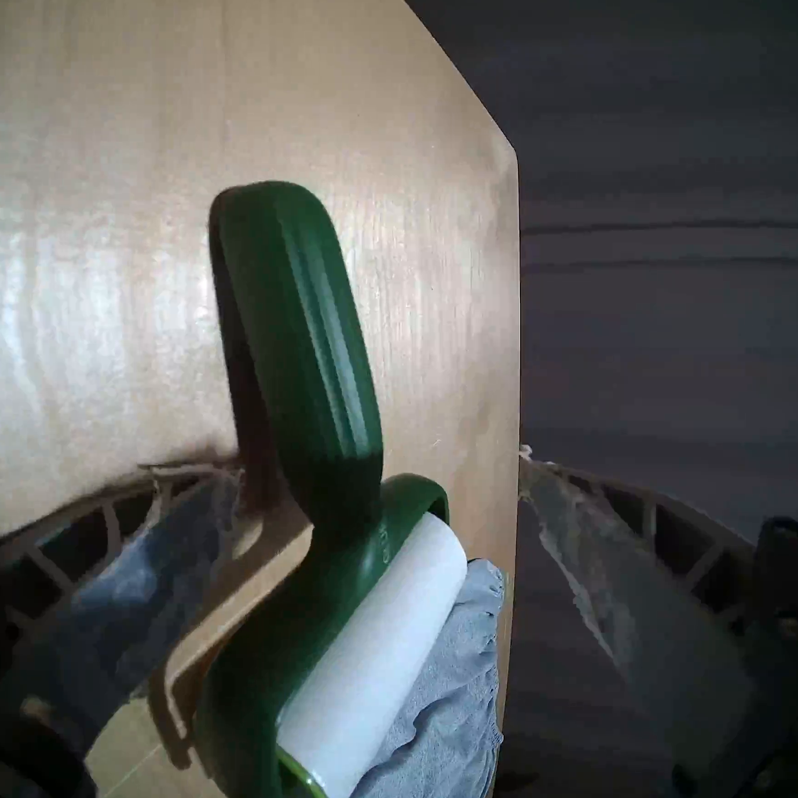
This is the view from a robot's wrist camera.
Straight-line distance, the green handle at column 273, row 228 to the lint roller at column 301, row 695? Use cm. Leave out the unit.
11.2

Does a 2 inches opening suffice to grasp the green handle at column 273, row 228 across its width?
yes

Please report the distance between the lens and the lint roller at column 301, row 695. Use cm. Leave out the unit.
9.7

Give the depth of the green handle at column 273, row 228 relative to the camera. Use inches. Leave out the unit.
4.1

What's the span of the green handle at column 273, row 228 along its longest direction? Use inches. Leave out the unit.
3.7

